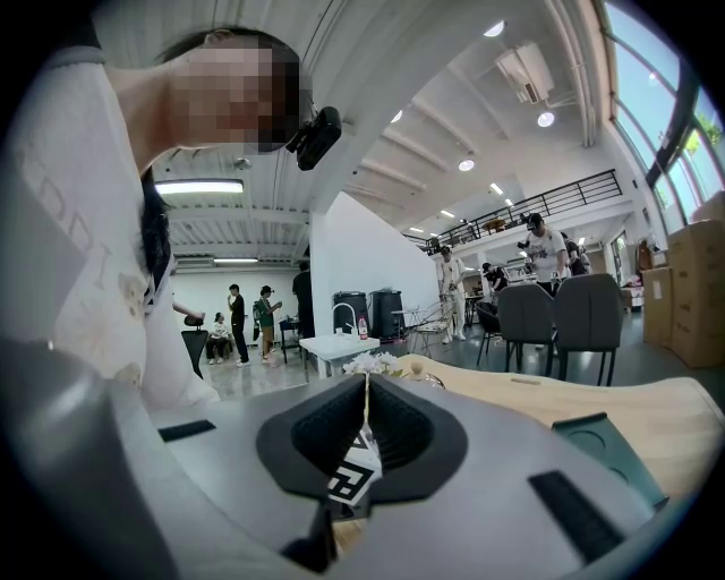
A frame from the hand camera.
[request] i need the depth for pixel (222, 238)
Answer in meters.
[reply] 3.193 m
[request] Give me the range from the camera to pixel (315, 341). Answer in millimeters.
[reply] 1579 mm
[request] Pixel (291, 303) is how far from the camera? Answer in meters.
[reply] 4.835 m
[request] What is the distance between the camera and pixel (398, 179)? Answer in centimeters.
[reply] 571.8 cm
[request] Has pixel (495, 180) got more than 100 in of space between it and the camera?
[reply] Yep
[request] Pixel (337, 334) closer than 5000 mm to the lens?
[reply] Yep
